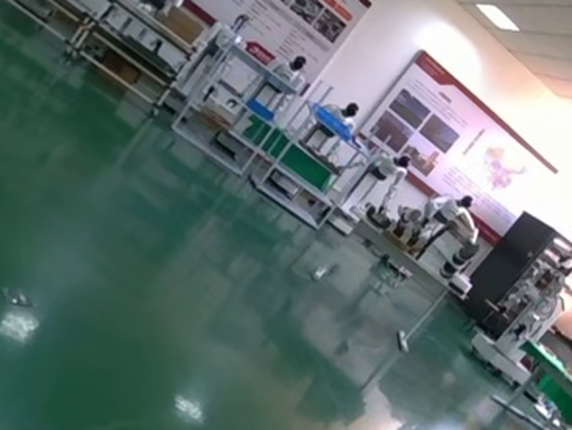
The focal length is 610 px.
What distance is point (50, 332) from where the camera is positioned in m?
2.090

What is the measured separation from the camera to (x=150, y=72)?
21.480 ft

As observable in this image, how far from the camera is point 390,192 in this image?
7.792 metres

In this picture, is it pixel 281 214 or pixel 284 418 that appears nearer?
pixel 284 418

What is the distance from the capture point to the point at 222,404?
8.085 feet

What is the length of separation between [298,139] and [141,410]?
17.241ft

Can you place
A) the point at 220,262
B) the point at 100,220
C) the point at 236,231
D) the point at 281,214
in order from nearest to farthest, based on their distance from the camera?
the point at 100,220, the point at 220,262, the point at 236,231, the point at 281,214

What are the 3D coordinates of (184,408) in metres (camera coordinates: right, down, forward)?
(-0.369, 0.706, 2.244)

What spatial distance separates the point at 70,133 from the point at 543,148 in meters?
6.777

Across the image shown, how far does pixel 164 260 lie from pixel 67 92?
2.346 metres

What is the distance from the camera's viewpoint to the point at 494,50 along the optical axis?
8.277 m

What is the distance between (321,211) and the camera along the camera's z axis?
7600 mm

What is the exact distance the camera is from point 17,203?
277.1 cm

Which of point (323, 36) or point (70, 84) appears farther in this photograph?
point (323, 36)

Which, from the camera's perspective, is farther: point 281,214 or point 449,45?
point 449,45

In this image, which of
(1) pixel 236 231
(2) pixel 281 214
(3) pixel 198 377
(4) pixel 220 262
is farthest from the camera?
(2) pixel 281 214

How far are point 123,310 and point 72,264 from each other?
303 millimetres

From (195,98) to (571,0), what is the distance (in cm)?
414.9

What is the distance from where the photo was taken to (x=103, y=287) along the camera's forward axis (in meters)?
2.648

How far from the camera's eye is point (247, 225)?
5211 mm

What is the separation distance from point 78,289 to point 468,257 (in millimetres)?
3472

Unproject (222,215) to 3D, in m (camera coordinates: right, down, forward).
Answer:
(-0.513, 0.005, 4.919)

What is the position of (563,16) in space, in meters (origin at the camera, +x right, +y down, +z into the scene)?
(3.070, -2.199, 6.688)
